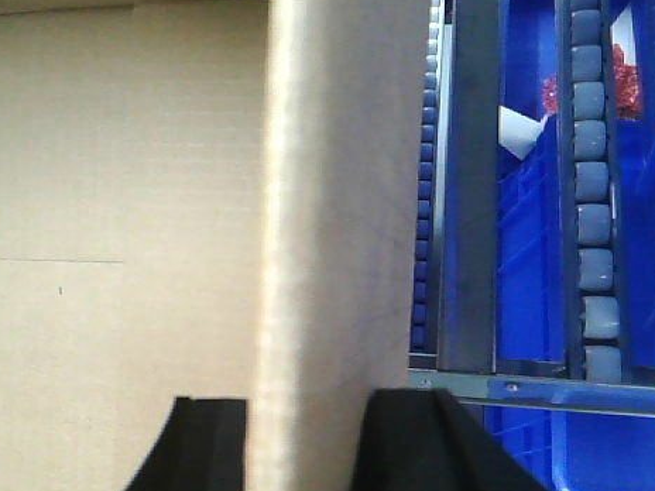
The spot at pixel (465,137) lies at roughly 474 millimetres from the camera.
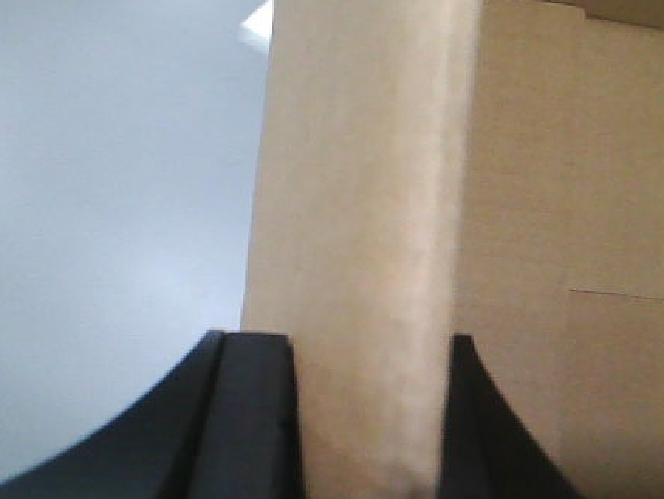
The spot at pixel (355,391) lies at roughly 88 millimetres from the camera.
